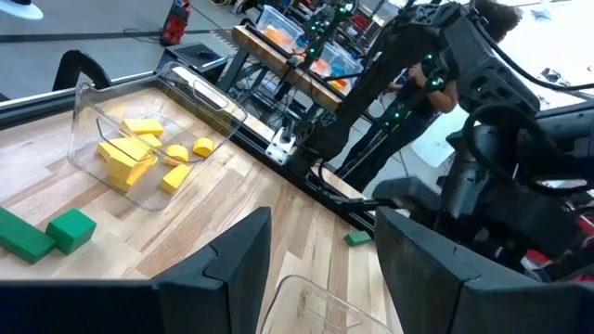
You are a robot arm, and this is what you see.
For this image, determine the depth of point [362, 207]. (in inches) Round it.
27
I'd like to know the distance between point [165, 303] and point [450, 38]. (in inches) Round it.
19
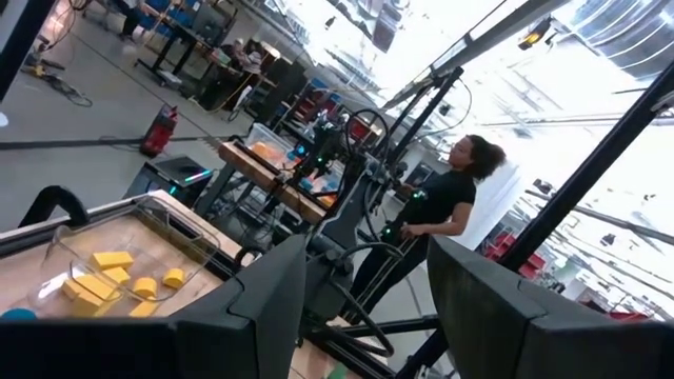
For this image, determine the depth of point [257, 174]. (in inches) Round it.
68
I'd like to know the distance between point [257, 174] and point [243, 97]. (in inches) Round it.
142
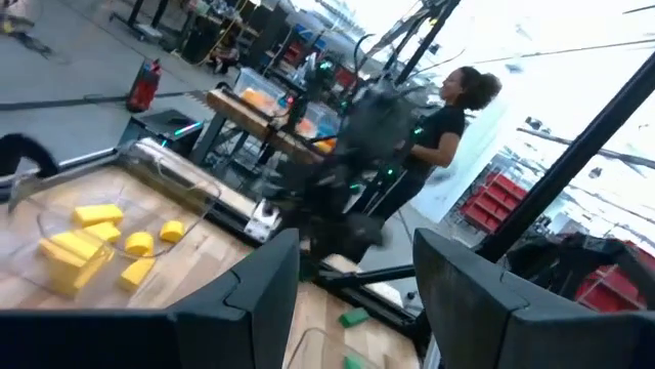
For this image, determine the depth of point [505, 123]. (in inches) Round it.
185
I'd like to know the distance between point [39, 94] and point [33, 243]. (in inches) Round it.
100
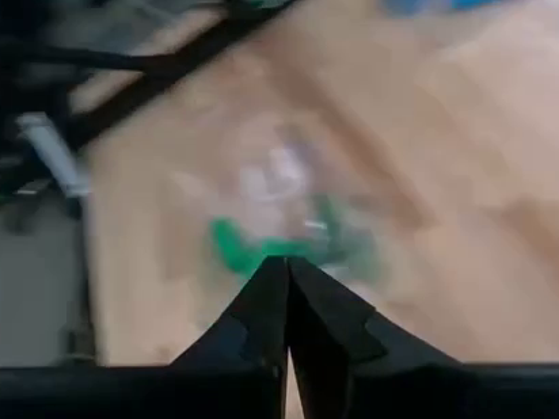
For this image, determine the depth of point [537, 30]. (in inches) Round it.
20
I'd like to know the distance between point [133, 106] and point [107, 361]. (in inches) Round it.
17
